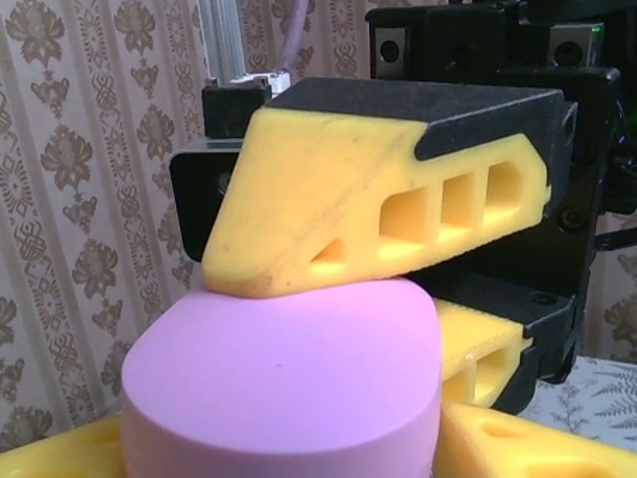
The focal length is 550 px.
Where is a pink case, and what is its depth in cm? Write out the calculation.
Pixel: (275, 382)
Endpoints: (121, 423), (437, 423)
Size in pixels = 437 - 121 = 316 px
Physical size ≈ 3.7 cm
Distance from the camera = focal length × physical size / size in pixels = 550 × 3.7 / 316 = 6.4 cm
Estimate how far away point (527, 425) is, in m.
0.08
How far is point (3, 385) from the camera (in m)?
0.56
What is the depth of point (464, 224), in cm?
9.8
